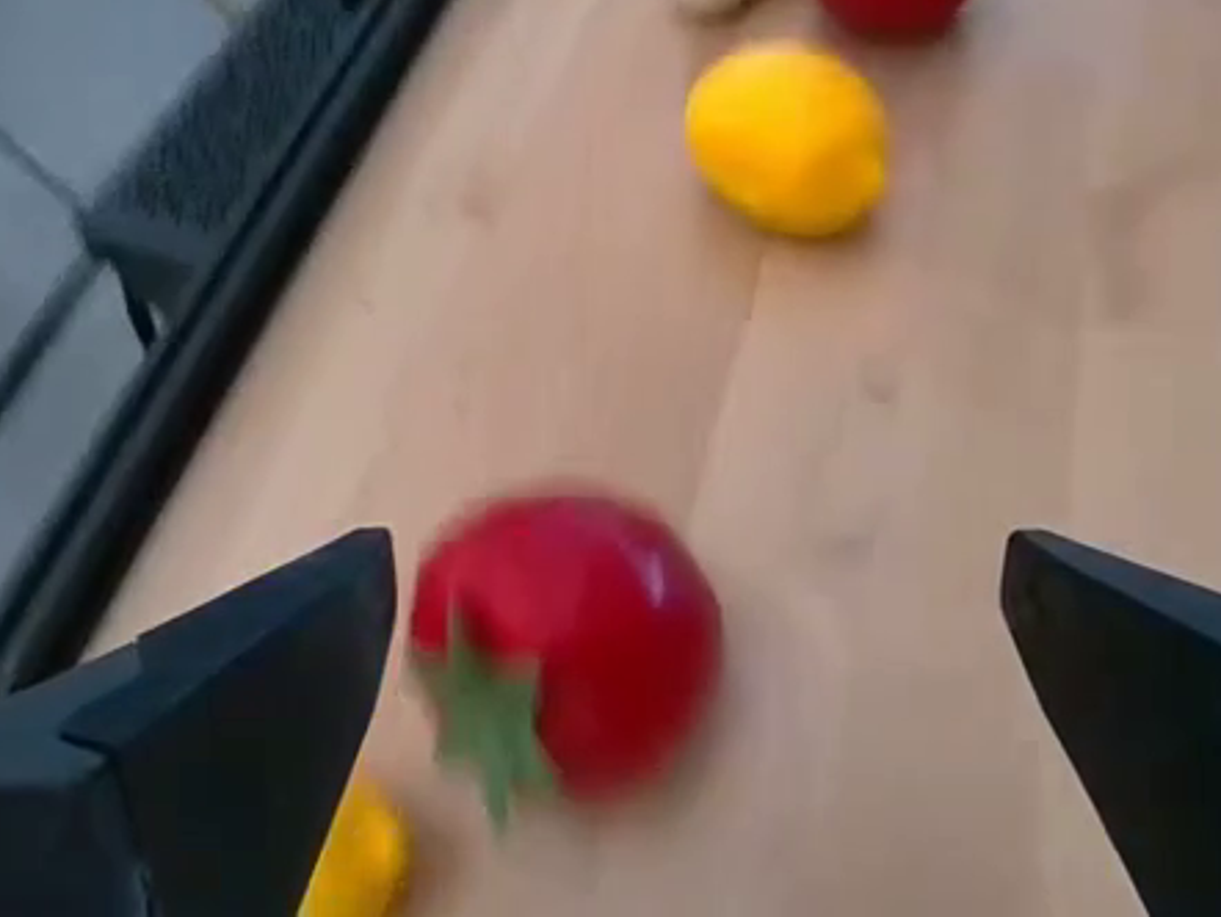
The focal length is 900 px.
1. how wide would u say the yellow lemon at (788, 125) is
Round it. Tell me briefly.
Around 2 inches, I'd say.
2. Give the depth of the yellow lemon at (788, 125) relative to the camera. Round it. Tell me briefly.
It's about 10 inches away.
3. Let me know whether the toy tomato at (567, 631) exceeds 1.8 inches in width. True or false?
True
